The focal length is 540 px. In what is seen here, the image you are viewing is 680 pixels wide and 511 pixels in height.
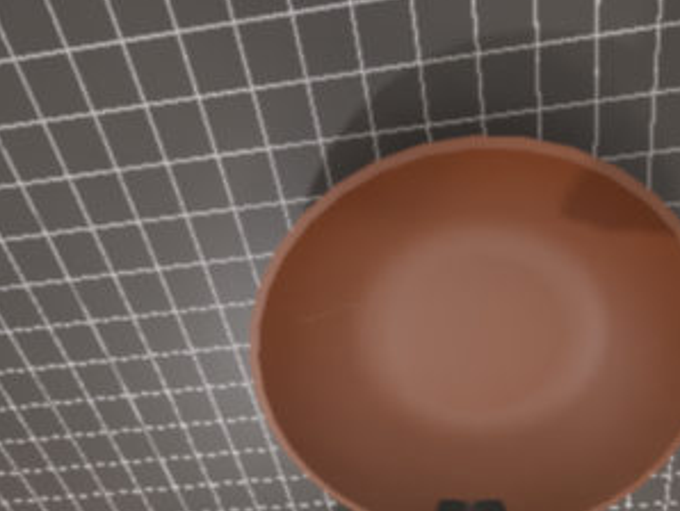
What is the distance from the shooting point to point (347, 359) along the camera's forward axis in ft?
0.688

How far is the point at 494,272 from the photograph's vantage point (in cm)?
19.2

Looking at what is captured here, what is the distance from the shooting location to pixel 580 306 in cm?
19.0

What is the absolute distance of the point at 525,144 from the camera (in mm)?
147

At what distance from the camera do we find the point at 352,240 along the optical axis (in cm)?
18.5

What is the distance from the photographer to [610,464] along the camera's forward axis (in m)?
0.184

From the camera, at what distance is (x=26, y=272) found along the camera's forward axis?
0.762 feet

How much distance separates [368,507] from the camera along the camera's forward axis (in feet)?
0.661
